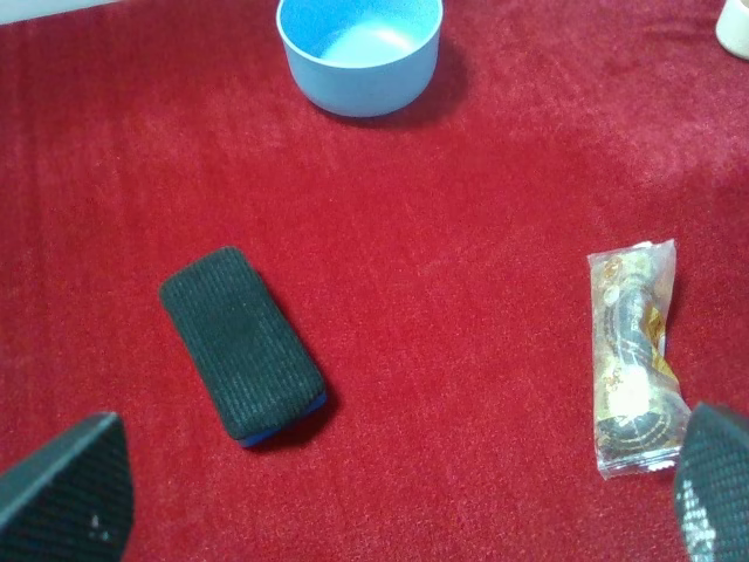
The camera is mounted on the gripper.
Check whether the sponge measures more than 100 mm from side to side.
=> nope
